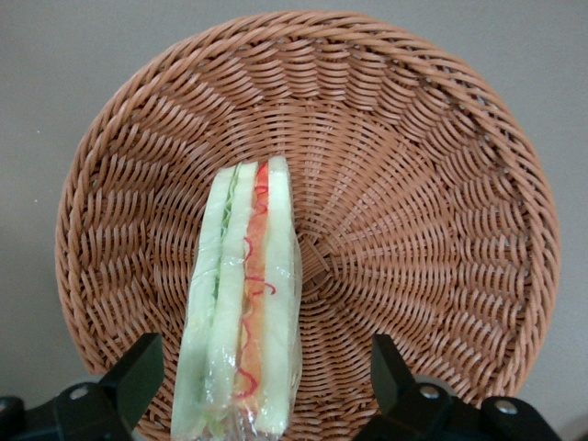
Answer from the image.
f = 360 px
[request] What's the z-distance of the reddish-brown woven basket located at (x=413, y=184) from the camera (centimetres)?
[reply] 23.4 cm, roughly.
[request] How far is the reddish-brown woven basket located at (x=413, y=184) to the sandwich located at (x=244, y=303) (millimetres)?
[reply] 138 mm or so.
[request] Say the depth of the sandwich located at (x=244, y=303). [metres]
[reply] Around 0.165 m.
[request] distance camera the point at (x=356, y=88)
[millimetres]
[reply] It's roughly 214 mm from the lens.
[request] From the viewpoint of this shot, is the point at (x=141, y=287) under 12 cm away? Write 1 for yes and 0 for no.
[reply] 0
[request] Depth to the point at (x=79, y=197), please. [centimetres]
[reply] Around 20.7 cm.
